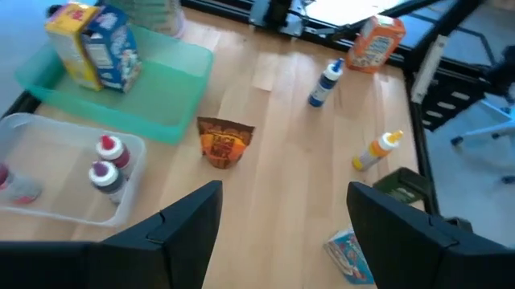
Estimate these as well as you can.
Q1. Is 11 centimetres more than the distance from the fingertips to the Taco Mix packet at (226, 136)? (yes/no)
A1. No.

Q2. Is the yellow box at (65, 25) to the gripper's left or to its right? Tell me briefly.
A2. Confirmed: left.

Q3. So is the green tray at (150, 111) left of the fingers, or right of them? Tell me briefly.
A3. Pretty sure it's left.

